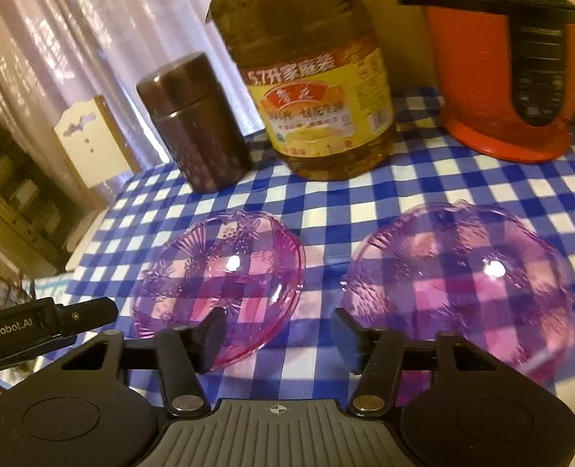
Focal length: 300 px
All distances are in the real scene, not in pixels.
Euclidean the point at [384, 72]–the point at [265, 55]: 13.5 centimetres.
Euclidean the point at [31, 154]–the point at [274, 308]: 216.7 centimetres.
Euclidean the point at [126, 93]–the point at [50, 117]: 55.1 centimetres.
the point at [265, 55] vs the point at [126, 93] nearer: The point at [265, 55].
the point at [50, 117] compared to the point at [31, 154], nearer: The point at [50, 117].
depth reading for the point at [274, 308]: 27.9 centimetres.
